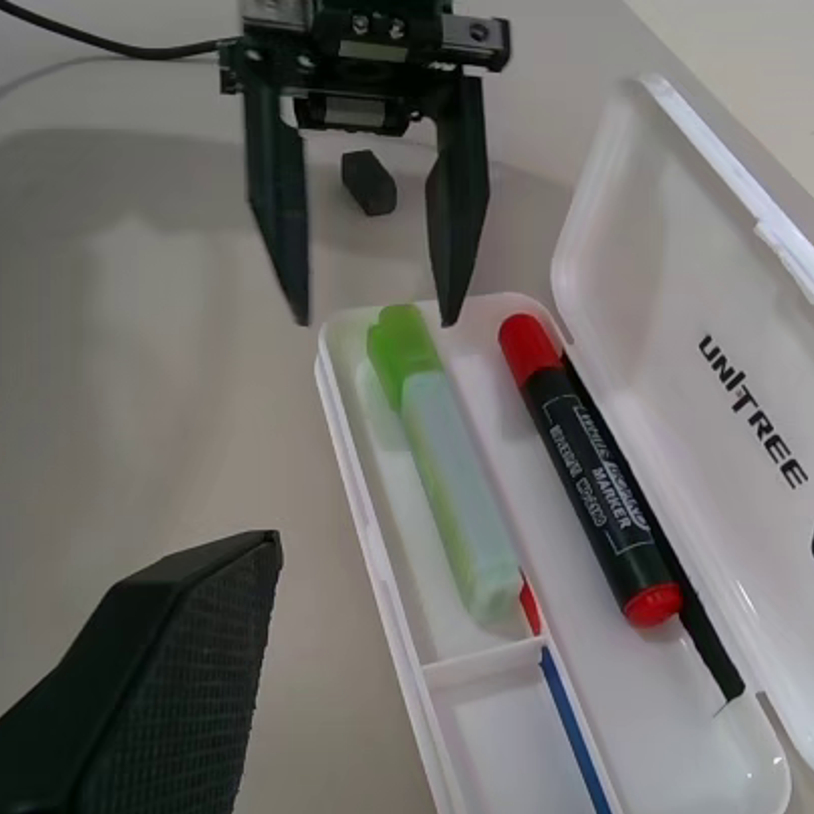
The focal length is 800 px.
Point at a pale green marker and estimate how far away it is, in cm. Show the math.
Position in the image: (401, 347)
Edges: (420, 473), (474, 452)
Apparent span = sqrt((474 - 420)^2 + (473 - 452)^2) = 58 px
Actual span: about 1.9 cm
Depth = focal length * actual span / apparent span = 800 * 1.9 / 58 = 26.2 cm
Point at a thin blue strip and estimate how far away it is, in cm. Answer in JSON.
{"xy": [549, 663], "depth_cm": 22.0}
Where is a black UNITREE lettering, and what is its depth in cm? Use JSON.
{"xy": [732, 377], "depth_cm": 22.1}
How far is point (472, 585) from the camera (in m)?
0.23
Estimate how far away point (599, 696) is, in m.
0.22
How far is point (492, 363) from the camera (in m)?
0.30
